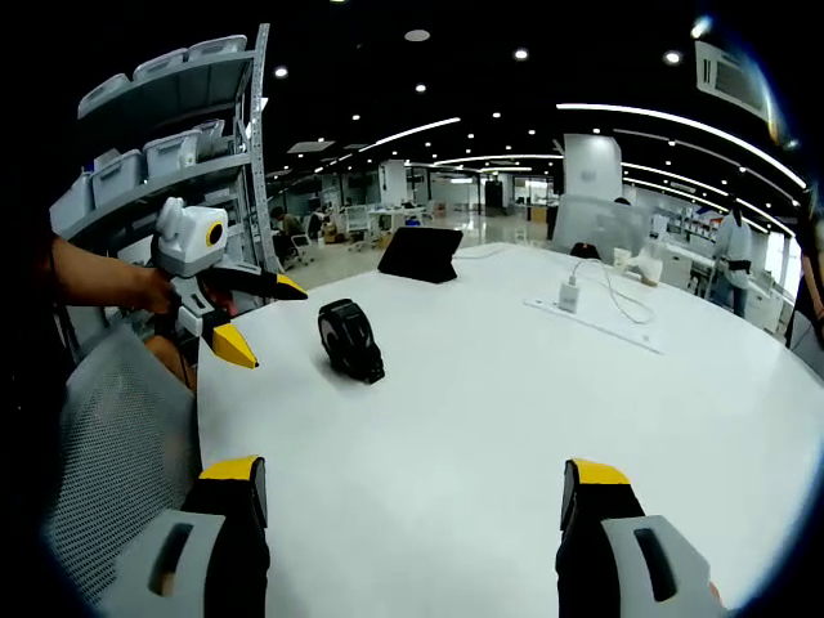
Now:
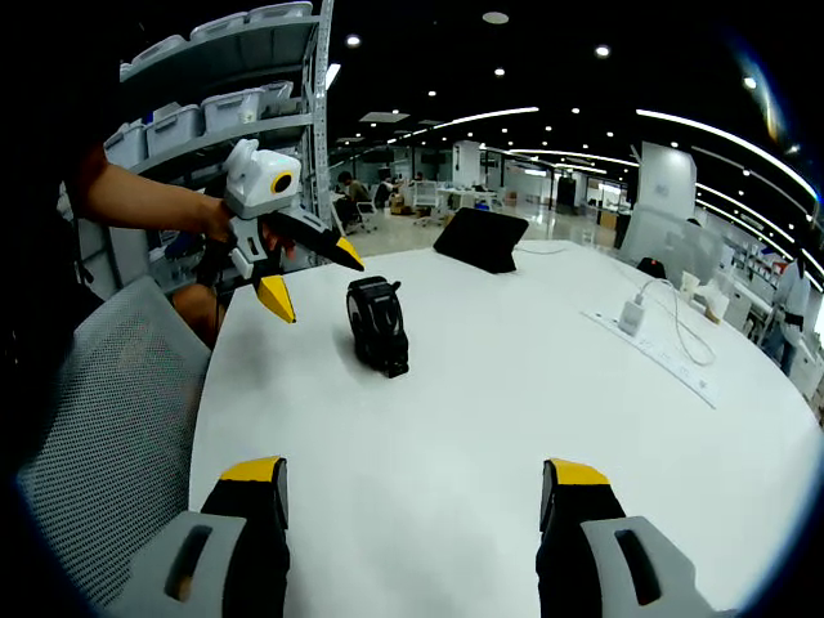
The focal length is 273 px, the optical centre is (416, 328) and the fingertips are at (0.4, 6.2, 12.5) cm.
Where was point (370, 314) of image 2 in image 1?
[344, 331]
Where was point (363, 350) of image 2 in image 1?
[342, 364]
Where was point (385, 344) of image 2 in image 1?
[361, 355]
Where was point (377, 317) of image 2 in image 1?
[352, 332]
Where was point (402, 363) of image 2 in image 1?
[378, 369]
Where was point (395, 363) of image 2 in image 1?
[373, 370]
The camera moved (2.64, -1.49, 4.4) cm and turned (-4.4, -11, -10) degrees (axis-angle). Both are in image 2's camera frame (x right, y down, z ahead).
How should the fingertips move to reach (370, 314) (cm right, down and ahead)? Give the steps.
In image 1: (344, 331)
Lens distortion: small
Corrected for the turn = (344, 331) rotated by (4.4, 11, 10) degrees = (400, 303)
Parallax in x = 400 - 370 = 30 px
Pixels from centre = 400 - 416 = -16 px
Depth = (focal length * move right - pixels from centre * move ahead) / parallax = (273 * 2.64 - (-16) * 4.4) / 30 = (720.72 - (-70.4)) / 30 = 791.12 / 30 = 26.4 cm
Right of the camera = (x - centre x) * depth / focal length = (370 - 416) * 26.4 / 273 = -4.4 cm
Down from the camera = (y - centre y) * depth / focal length = (314 - 328) * 26.4 / 273 = -1.4 cm
Offset = (right, down, depth) - fingertips = (-4.4, -1.4, 26.4) - (0.4, 6.2, 12.5) = (-4.8, -7.6, 13.9) cm
Would the fingertips close on that exact spot? no
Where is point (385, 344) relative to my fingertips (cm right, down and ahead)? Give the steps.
In image 1: (361, 355)
Lens distortion: small
Corrected for the turn = (361, 355) rotated by (4.4, 11, 10) degrees = (412, 328)
Parallax in x = 412 - 385 = 27 px
Pixels from centre = 412 - 416 = -4 px
Depth = (focal length * move right - pixels from centre * move ahead) / parallax = (273 * 2.64 - (-4) * 4.4) / 27 = (720.72 - (-17.6)) / 27 = 738.32 / 27 = 27.3 cm
Right of the camera = (x - centre x) * depth / focal length = (385 - 416) * 27.3 / 273 = -3.1 cm
Down from the camera = (y - centre y) * depth / focal length = (344 - 328) * 27.3 / 273 = 1.6 cm
Offset = (right, down, depth) - fingertips = (-3.1, 1.6, 27.3) - (0.4, 6.2, 12.5) = (-3.5, -4.6, 14.8) cm
Would the fingertips close on that exact spot? no
